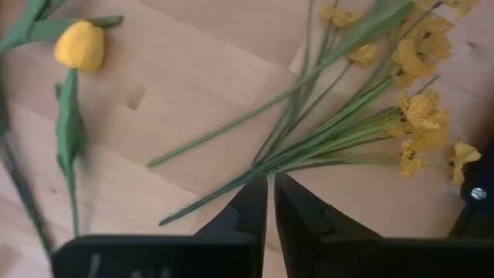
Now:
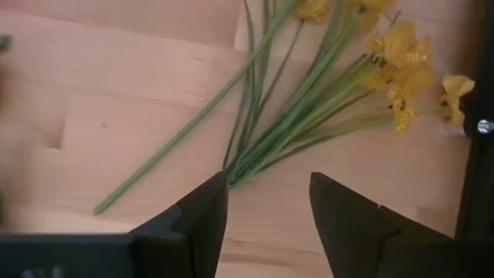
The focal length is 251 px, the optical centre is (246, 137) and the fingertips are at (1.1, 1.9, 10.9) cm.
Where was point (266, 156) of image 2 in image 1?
[289, 163]
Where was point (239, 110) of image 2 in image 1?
[279, 121]
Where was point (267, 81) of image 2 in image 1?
[307, 103]
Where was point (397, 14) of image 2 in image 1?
[433, 79]
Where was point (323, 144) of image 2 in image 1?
[337, 167]
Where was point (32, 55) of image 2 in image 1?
[134, 34]
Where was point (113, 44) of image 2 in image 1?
[195, 42]
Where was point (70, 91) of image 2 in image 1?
[153, 69]
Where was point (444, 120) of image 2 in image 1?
[449, 177]
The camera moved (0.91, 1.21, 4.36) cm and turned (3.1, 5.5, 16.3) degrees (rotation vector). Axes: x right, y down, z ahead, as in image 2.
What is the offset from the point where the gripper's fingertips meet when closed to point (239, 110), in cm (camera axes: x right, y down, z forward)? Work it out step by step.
In image 1: (279, 121)
Lens distortion: small
Corrected for the turn = (279, 121) rotated by (-3.1, -5.5, -16.3) degrees = (251, 129)
Parallax in y = 129 - 110 = 19 px
Pixels from centre = 129 - 137 = -8 px
Depth = (focal length * move down - pixels from centre * move ahead) / parallax = (251 * 1.21 - (-8) * 4.36) / 19 = (303.71 - (-34.88)) / 19 = 338.59 / 19 = 17.8 cm
Right of the camera = (x - centre x) * depth / focal length = (239 - 246) * 17.8 / 251 = -0.5 cm
Down from the camera = (y - centre y) * depth / focal length = (110 - 137) * 17.8 / 251 = -1.9 cm
Offset = (right, down, depth) - fingertips = (-0.5, -1.9, 17.8) - (1.1, 1.9, 10.9) = (-1.6, -3.8, 6.9) cm
Between the fingers? no
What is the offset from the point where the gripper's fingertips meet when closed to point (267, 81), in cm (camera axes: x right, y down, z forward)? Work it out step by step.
In image 1: (307, 103)
Lens distortion: small
Corrected for the turn = (307, 103) rotated by (-3.1, -5.5, -16.3) degrees = (272, 105)
Parallax in y = 105 - 81 = 24 px
Pixels from centre = 105 - 137 = -32 px
Depth = (focal length * move down - pixels from centre * move ahead) / parallax = (251 * 1.21 - (-32) * 4.36) / 24 = (303.71 - (-139.52)) / 24 = 443.23 / 24 = 18.5 cm
Right of the camera = (x - centre x) * depth / focal length = (267 - 246) * 18.5 / 251 = 1.5 cm
Down from the camera = (y - centre y) * depth / focal length = (81 - 137) * 18.5 / 251 = -4.1 cm
Offset = (right, down, depth) - fingertips = (1.5, -4.1, 18.5) - (1.1, 1.9, 10.9) = (0.4, -6.0, 7.6) cm
Between the fingers? no
